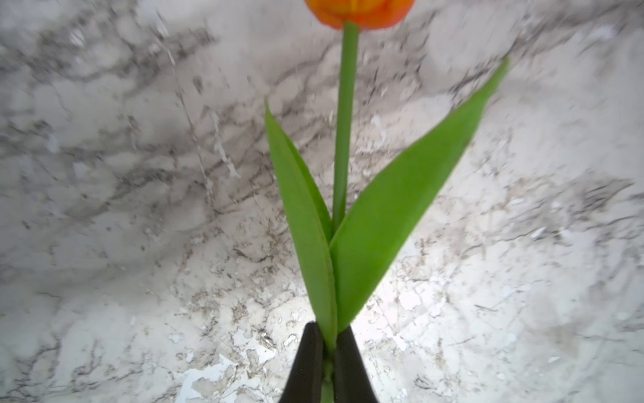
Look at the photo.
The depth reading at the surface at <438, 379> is sixteen centimetres.
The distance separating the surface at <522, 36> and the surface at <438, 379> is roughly twenty-four centimetres.
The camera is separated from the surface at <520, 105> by sixteen centimetres.
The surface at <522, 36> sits sixteen centimetres from the camera.
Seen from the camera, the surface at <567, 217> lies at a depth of seventeen centimetres.
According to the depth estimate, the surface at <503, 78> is sixteen centimetres from the camera.
